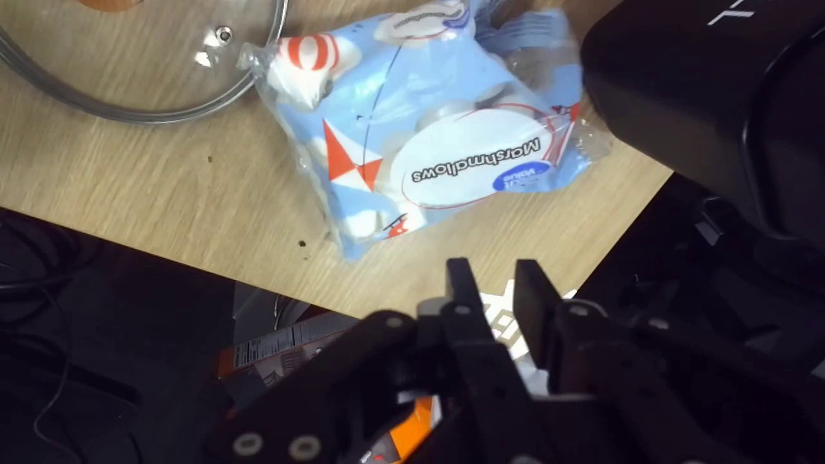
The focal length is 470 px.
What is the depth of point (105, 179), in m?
0.312
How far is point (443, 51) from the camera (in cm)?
27.6
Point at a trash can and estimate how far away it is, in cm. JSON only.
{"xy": [670, 91], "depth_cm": 25.8}
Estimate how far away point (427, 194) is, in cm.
32.1
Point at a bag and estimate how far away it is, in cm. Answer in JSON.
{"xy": [380, 84], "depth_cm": 27.3}
